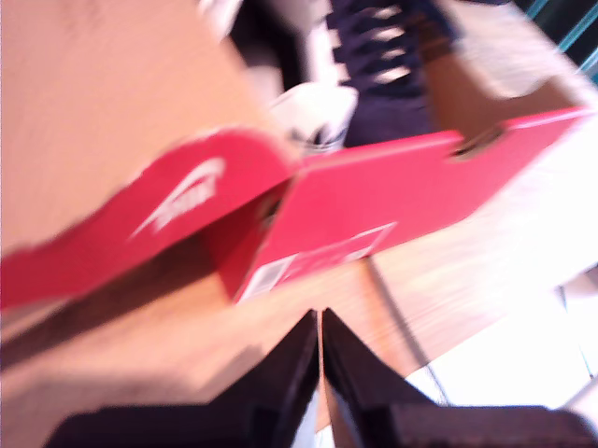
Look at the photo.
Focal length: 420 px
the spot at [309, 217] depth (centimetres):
18.4
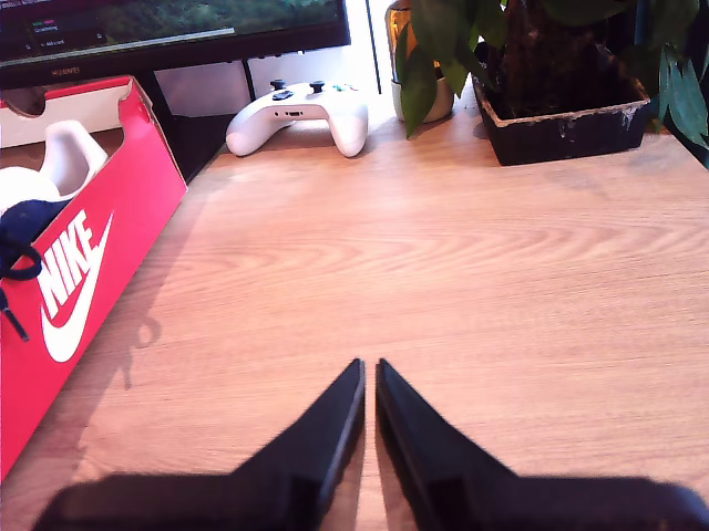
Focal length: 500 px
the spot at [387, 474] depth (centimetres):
10.5
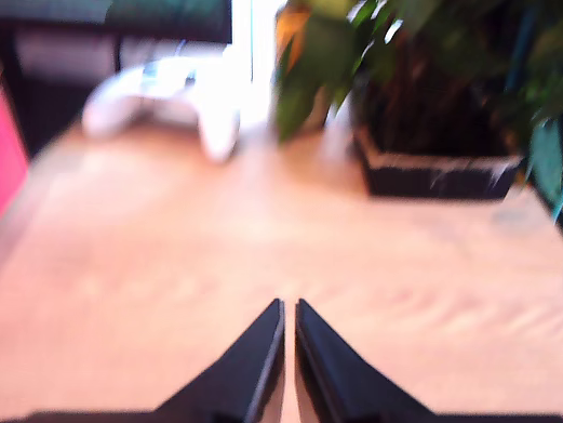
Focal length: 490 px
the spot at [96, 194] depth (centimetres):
42.0
